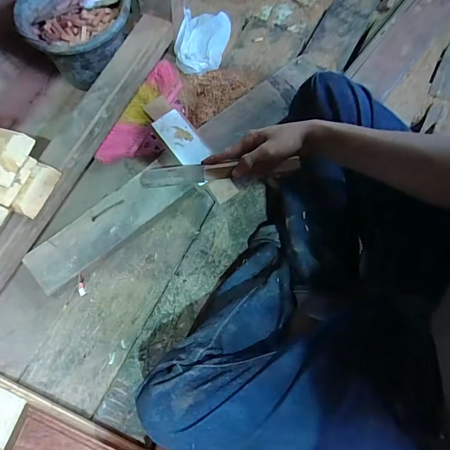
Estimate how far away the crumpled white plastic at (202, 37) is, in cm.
87.3
